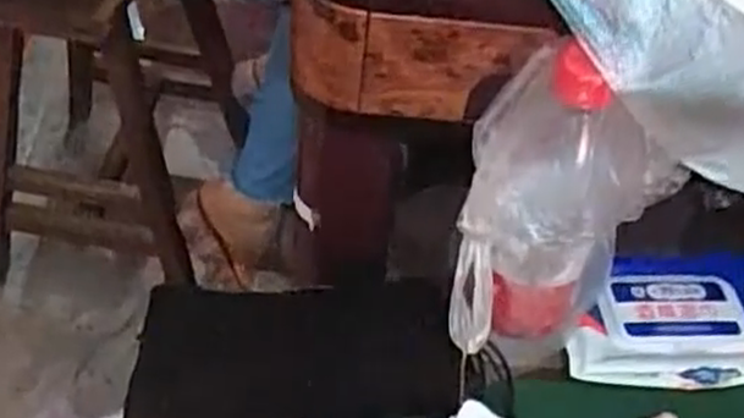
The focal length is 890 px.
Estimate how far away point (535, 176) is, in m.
0.464
